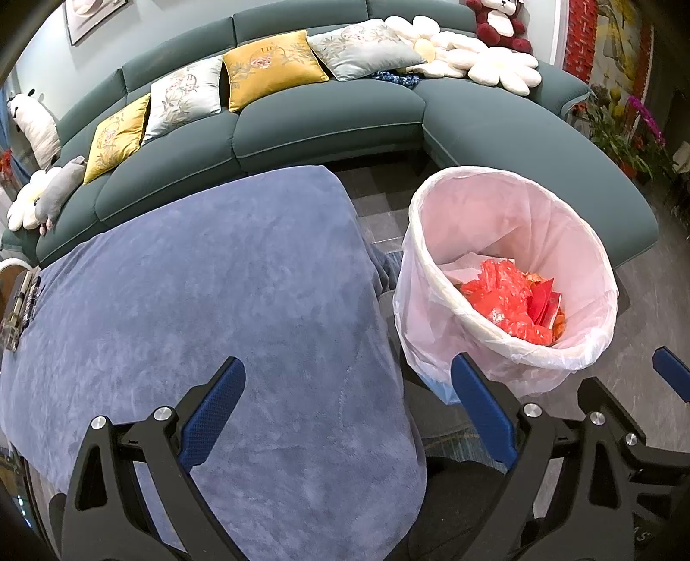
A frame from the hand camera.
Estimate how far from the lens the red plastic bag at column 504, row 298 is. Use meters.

That's 0.206m.

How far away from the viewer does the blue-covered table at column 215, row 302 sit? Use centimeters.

I'd say 30.3cm.

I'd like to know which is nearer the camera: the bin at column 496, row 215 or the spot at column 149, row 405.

The spot at column 149, row 405, it seems.

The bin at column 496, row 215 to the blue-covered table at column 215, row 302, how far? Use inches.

Around 15.3in, point to point.

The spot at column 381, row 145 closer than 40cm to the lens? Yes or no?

no

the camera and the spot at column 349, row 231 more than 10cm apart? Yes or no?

yes

